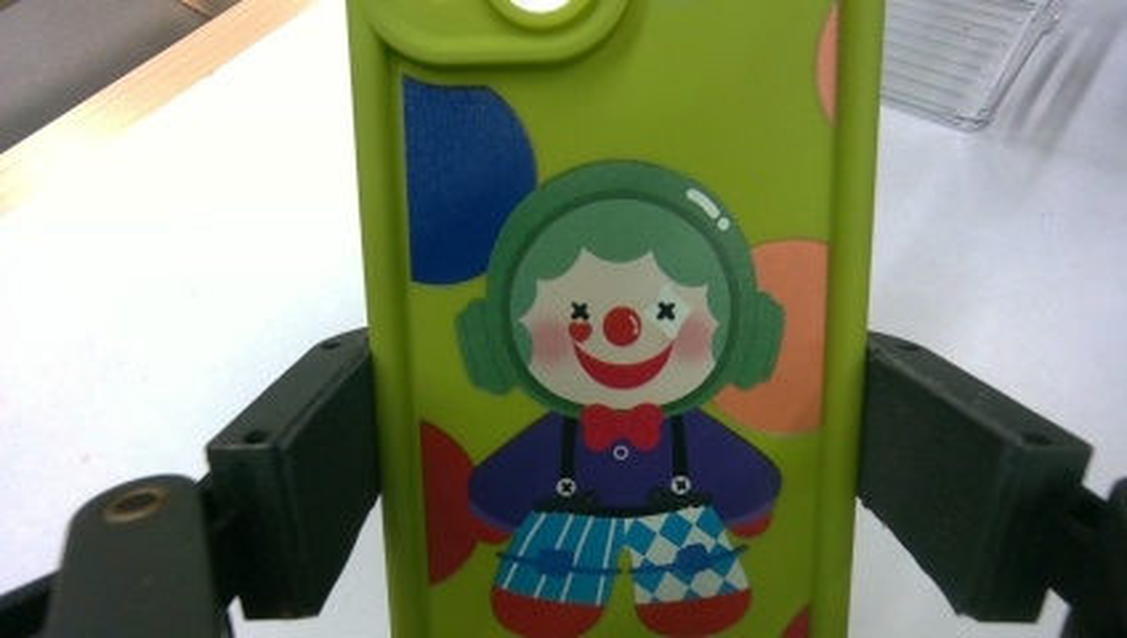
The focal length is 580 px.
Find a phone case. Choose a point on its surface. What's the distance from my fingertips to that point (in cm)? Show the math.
Where the fingertips would meet: at (612, 357), depth ≈ 11.4 cm
Phone case: at (615, 147), depth ≈ 7.6 cm
Forward = object depth - fingertip depth = 7.6 - 11.4 = -3.8 cm
Right of the fingertips ≈ -0.3 cm
Down from the fingertips ≈ -3.0 cm
Total distance = √(forward² + right² + down²) = √((-3.8)² + (-0.3)² + (-3.0)²) = 4.9 cm
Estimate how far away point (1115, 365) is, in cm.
18.8
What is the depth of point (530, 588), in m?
0.087
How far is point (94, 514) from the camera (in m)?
0.059
